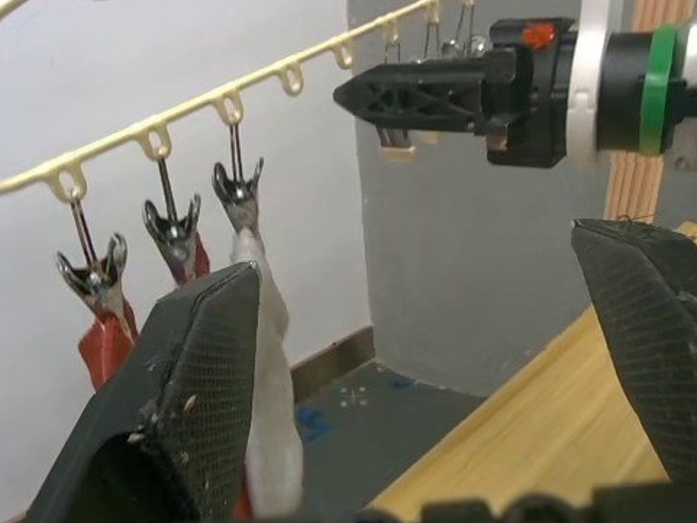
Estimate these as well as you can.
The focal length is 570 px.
Need depth of the point at <234, 484> from the camera. 84 millimetres.
Who's closer to the camera, the point at <684, 358> or the point at <244, 391>? The point at <684, 358>.
Who's closer to the camera, the point at <684, 377> or the point at <234, 342>? The point at <684, 377>.
